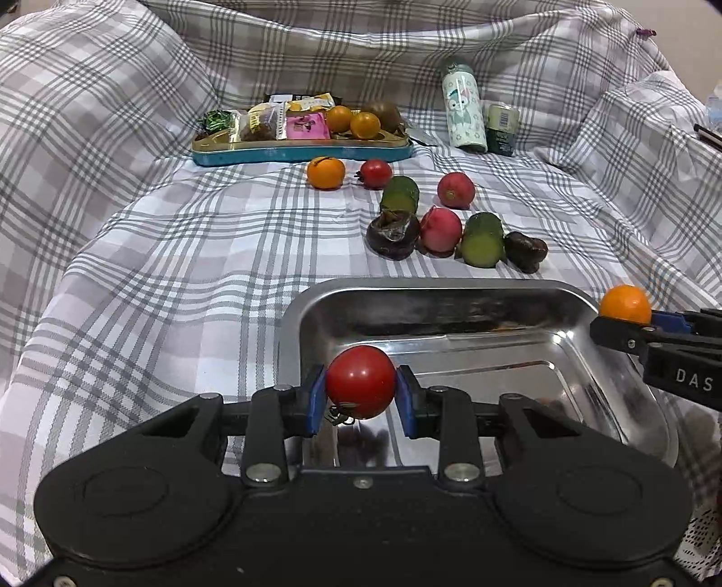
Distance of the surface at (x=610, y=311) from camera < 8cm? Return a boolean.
False
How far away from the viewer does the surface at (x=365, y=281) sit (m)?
Somewhere near 0.224m.
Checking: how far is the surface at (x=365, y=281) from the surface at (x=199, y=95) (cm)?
Best guess: 48.4cm.
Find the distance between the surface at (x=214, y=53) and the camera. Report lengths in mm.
I'd say 442mm.
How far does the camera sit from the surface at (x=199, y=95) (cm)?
The depth is 44.6cm.
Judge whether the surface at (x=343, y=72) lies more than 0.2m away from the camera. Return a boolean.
True
